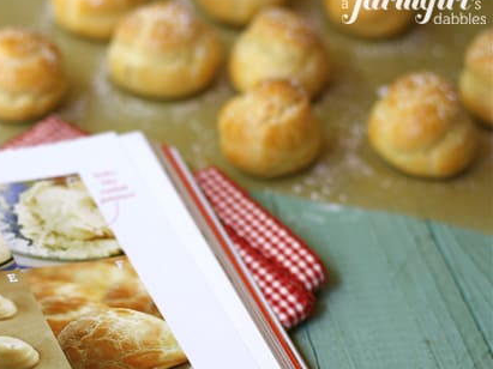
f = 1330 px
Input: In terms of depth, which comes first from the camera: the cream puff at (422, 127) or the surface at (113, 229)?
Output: Going with the surface at (113, 229).
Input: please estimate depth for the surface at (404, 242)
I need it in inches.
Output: Maybe 26.0 in.
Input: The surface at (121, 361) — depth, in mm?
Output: 538 mm from the camera.
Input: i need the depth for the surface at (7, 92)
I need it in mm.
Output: Approximately 725 mm.
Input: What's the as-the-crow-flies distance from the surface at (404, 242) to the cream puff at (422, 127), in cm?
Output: Around 7.2 cm.
